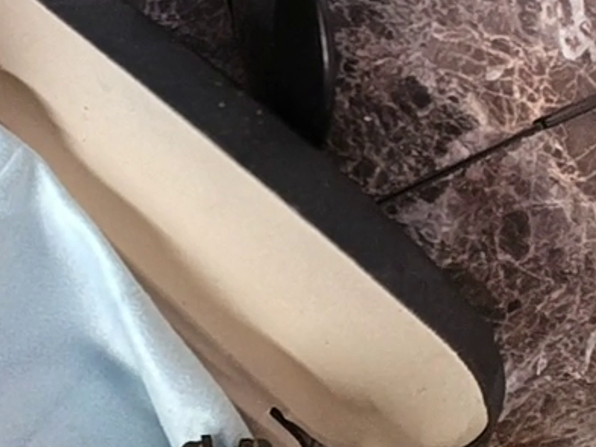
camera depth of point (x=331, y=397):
9.7 centimetres
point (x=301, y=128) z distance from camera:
7.9 centimetres
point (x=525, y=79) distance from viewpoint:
11.1 centimetres
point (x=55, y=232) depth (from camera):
11.0 centimetres
